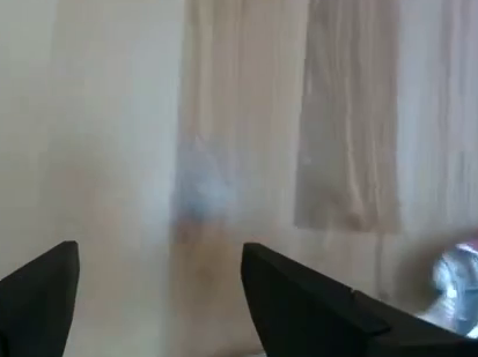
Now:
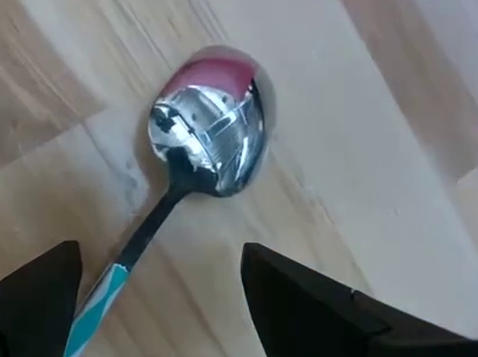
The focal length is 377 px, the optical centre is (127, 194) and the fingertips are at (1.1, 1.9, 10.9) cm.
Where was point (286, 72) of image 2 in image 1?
out of view
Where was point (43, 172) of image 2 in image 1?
[331, 250]
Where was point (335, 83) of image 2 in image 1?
out of view
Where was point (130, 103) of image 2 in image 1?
[419, 241]
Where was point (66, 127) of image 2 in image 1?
[367, 230]
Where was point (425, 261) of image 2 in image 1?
out of view
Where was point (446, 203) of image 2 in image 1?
out of view
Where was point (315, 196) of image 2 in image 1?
out of view
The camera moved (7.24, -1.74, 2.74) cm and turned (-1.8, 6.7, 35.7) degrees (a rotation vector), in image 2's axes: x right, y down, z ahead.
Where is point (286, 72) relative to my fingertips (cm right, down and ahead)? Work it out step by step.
Match in image 1: out of view, so can't triangulate
Depth by eye ≈ 11.8 cm
Right of the camera = (x - centre x) · depth / focal length = (286 - 127) · 11.8 / 377 = 5.0 cm
Down from the camera = (y - centre y) · depth / focal length = (72 - 194) · 11.8 / 377 = -3.8 cm
Offset = (right, down, depth) - fingertips = (5.0, -3.8, 11.8) - (1.1, 1.9, 10.9) = (3.9, -5.7, 0.9) cm
Would the fingertips close on that exact spot? no
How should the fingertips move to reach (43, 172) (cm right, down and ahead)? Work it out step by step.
Match in image 1: (331, 250)
Lens distortion: small
Corrected for the turn = (331, 250) rotated by (1.8, -6.7, -35.7) degrees = (271, 126)
Disparity in x = 271 - 43 = 228 px
Pixels from centre = 271 - 127 = 144 px
Depth = (focal length · move right - pixels from centre · move ahead) / disparity = (377 · 7.24 - 144 · 2.74) / 228 = (2729.48 - 394.56) / 228 = 2334.92 / 228 = 10.2 cm
Right of the camera = (x - centre x) · depth / focal length = (43 - 127) · 10.2 / 377 = -2.3 cm
Down from the camera = (y - centre y) · depth / focal length = (172 - 194) · 10.2 / 377 = -0.6 cm
Offset = (right, down, depth) - fingertips = (-2.3, -0.6, 10.2) - (1.1, 1.9, 10.9) = (-3.4, -2.5, -0.7) cm
Would the fingertips close on that exact spot? no
